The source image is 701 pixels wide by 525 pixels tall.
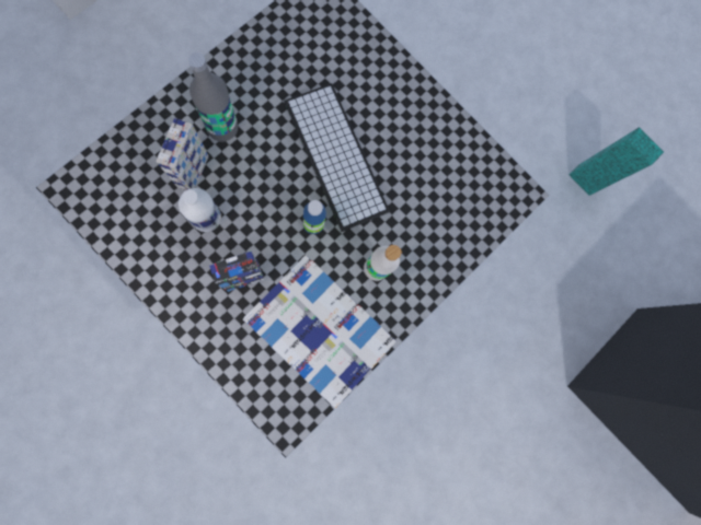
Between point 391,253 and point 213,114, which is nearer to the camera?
point 391,253

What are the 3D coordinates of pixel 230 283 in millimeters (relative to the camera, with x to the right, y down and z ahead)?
(-255, 45, 1066)

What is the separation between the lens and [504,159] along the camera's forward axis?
50.57 inches

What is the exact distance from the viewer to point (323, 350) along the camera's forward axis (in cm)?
117.0

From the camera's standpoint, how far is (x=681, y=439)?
158.0cm

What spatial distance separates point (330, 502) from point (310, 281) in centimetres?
112.1

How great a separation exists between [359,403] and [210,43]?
1618 mm

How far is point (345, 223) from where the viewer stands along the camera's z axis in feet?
3.944

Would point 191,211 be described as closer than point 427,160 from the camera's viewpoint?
Yes

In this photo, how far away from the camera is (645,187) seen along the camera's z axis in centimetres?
222.2

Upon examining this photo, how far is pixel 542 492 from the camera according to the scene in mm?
1984

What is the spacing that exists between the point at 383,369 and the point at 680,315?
110.6 centimetres

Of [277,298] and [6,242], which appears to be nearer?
[277,298]

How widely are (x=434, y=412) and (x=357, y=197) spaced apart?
3.695 ft

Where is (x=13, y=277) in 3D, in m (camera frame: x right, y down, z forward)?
(-1.284, 0.056, 1.914)

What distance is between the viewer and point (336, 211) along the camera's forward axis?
47.55 inches

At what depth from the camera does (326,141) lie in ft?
4.029
